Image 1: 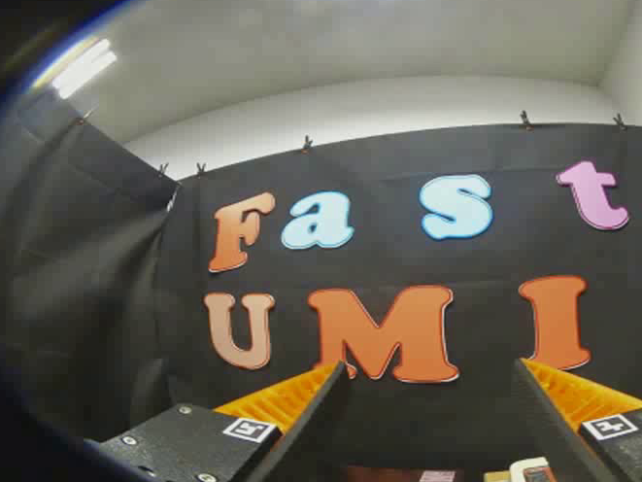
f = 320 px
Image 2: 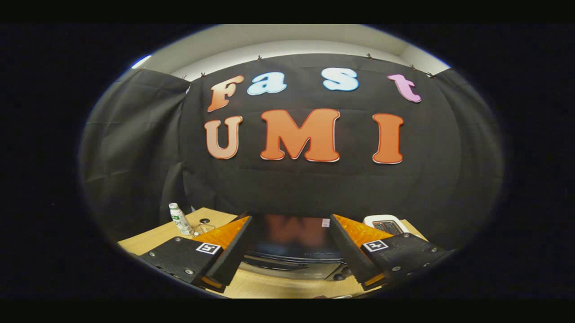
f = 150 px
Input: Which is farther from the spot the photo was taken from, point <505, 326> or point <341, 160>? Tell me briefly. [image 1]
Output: Point <341, 160> is deeper.
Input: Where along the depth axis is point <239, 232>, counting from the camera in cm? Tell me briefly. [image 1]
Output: Approximately 111.6 cm.
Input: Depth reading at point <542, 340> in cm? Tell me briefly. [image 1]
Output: Point <542, 340> sits about 55.7 cm away.
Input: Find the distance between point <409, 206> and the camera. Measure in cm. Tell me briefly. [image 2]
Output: Maybe 58.3 cm.
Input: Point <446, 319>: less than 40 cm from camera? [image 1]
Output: no
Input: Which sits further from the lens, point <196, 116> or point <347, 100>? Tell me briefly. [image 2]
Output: Point <196, 116>, by depth.
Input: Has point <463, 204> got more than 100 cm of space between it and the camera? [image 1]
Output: no
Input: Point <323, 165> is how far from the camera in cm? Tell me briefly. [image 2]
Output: It's about 67.0 cm away.
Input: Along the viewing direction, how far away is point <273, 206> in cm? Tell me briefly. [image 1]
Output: 109.6 cm.
